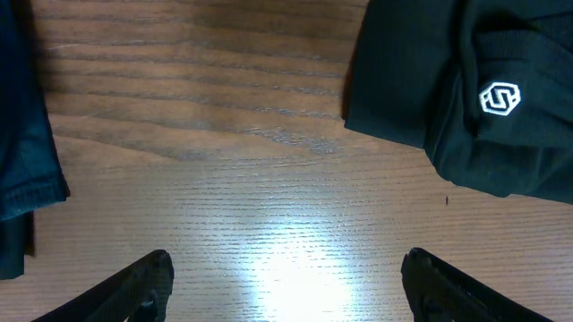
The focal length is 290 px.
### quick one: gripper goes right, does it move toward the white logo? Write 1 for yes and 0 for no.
1

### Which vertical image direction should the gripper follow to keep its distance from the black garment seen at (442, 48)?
down

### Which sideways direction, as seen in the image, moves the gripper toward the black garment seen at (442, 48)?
right

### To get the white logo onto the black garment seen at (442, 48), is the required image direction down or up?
up

